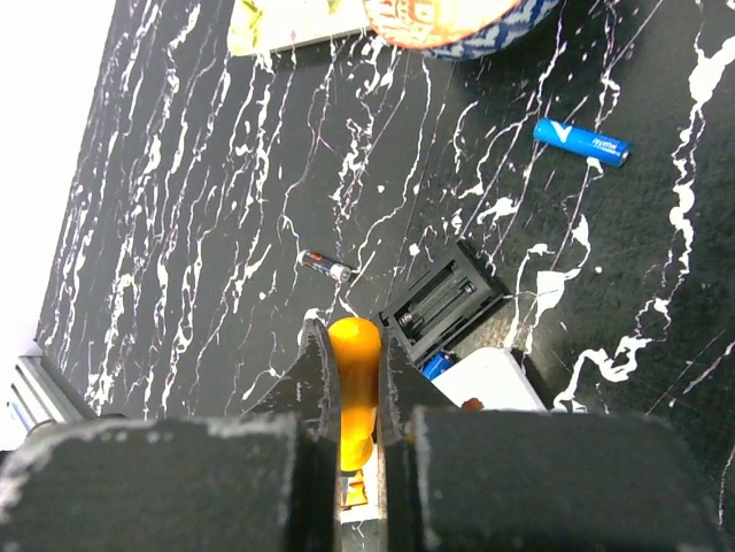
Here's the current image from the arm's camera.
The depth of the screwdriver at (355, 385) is 0.127 m.
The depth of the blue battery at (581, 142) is 0.201 m.
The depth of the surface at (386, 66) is 0.293 m.
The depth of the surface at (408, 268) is 0.262 m.
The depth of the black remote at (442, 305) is 0.242 m.
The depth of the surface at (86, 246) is 0.570 m.
